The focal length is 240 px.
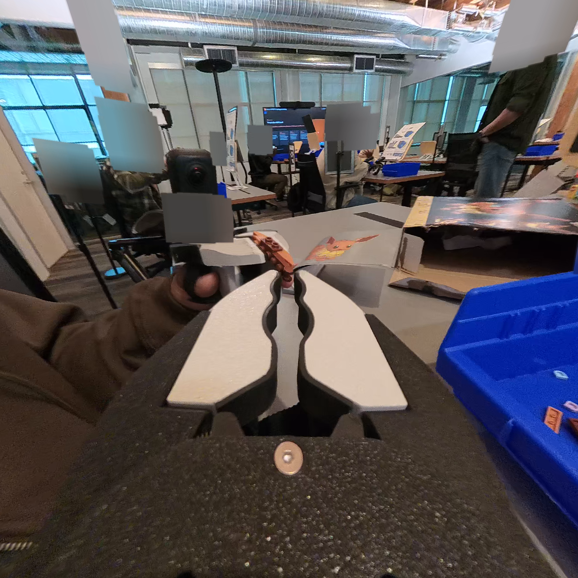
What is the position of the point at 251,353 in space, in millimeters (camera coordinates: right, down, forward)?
(-12, 21, 78)

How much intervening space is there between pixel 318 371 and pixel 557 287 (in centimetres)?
23.9

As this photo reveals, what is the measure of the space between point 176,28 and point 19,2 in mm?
1884

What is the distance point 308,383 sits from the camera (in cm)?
7.0

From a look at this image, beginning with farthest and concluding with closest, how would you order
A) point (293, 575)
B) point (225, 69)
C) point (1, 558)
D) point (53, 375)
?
1. point (225, 69)
2. point (53, 375)
3. point (1, 558)
4. point (293, 575)

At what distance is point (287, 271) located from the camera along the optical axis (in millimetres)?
145

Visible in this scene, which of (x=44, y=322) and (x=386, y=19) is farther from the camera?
(x=386, y=19)

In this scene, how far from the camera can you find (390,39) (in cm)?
472.9

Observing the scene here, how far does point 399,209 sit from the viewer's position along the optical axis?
2.675 ft

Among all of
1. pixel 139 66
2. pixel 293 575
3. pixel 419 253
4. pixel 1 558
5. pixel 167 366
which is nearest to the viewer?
pixel 293 575

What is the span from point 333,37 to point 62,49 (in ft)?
14.24

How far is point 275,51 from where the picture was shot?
4964mm

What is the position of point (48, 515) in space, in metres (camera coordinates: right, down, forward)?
(-0.157, 0.148, 0.159)

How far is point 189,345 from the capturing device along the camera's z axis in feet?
0.26

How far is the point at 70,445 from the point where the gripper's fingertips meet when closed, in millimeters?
225

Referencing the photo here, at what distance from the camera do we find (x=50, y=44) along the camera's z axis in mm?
3397

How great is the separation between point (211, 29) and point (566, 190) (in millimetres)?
5526

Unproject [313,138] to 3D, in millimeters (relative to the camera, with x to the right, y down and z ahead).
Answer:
(350, -2128, 3418)

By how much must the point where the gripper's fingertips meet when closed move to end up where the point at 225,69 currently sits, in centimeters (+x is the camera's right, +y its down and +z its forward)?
(-72.4, -247.3, 260.3)

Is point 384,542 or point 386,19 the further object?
point 386,19

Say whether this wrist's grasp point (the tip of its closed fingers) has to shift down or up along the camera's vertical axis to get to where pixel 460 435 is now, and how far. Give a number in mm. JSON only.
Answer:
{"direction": "down", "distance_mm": 44}

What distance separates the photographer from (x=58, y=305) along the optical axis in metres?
0.34

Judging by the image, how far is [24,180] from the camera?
282.9 cm

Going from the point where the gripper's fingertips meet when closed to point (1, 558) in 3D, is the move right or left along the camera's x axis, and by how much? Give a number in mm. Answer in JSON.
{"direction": "left", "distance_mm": 165}

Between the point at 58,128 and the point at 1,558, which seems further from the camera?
the point at 58,128

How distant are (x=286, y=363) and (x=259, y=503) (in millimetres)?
226

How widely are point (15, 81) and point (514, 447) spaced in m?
6.73
